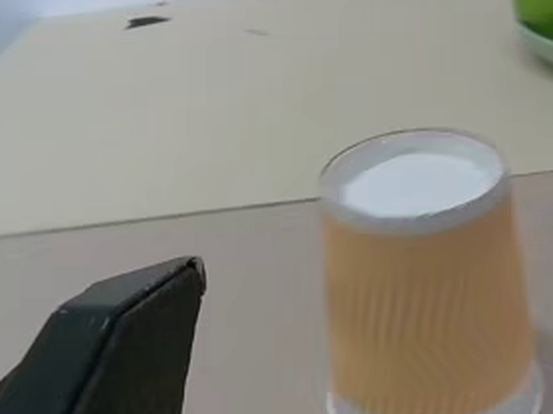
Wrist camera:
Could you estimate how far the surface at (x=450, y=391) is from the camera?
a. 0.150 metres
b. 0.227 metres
b
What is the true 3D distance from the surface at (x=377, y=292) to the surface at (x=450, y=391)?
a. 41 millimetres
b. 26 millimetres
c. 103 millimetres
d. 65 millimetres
a
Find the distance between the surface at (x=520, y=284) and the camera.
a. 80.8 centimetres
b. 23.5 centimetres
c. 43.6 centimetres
b
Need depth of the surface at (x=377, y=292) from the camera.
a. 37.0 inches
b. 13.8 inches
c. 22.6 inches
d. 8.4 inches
d
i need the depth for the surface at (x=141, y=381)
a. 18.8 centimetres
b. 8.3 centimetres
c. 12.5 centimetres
b
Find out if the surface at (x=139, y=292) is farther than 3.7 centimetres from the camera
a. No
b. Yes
b
